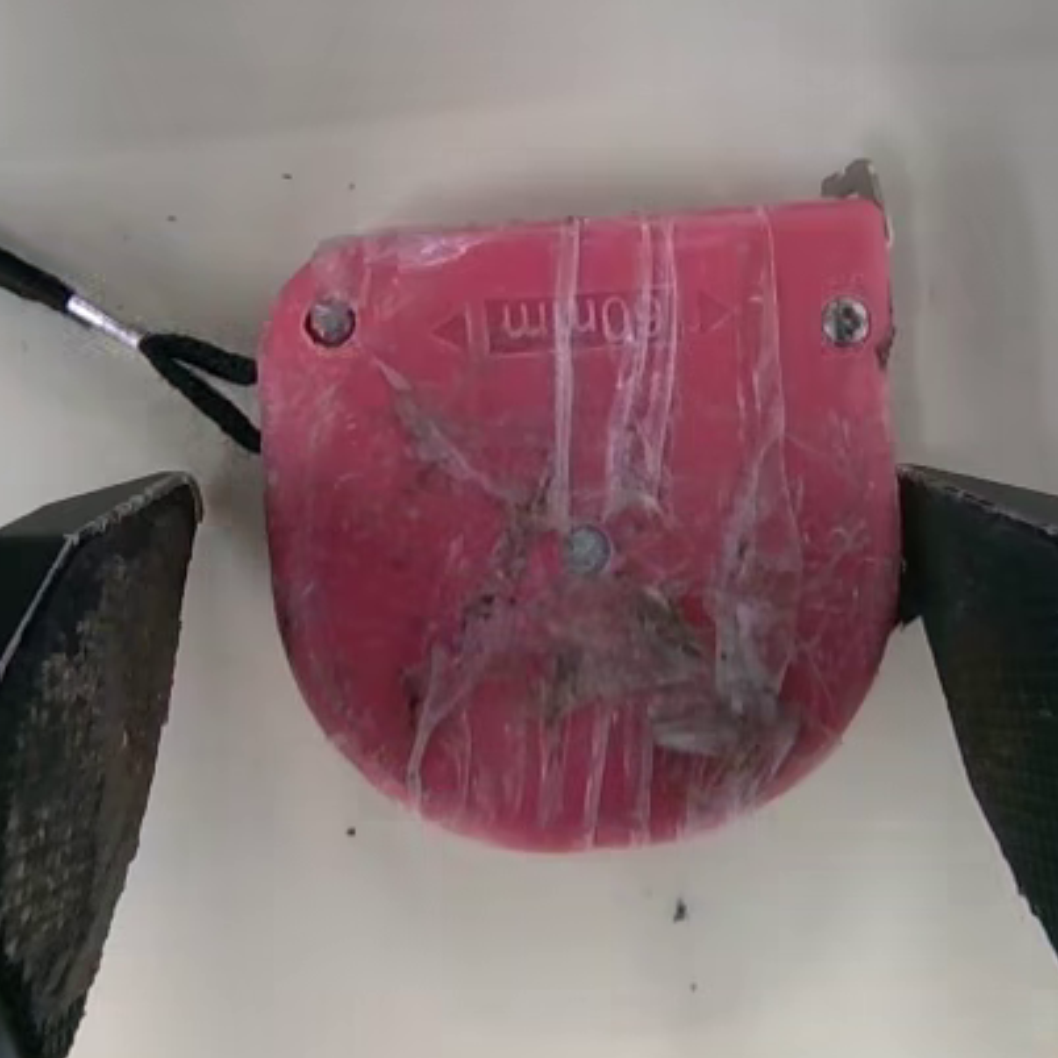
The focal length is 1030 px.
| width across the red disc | 5.4 centimeters |
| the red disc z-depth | 8.8 centimeters |
